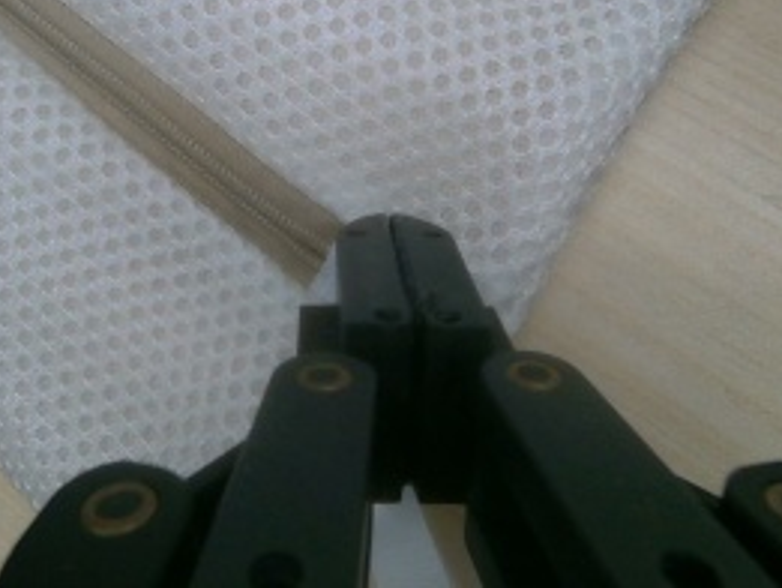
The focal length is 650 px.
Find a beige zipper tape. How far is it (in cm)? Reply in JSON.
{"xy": [289, 223], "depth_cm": 11.5}
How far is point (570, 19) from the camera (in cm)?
10.8
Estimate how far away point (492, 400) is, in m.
0.061
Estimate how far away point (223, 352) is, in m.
0.111
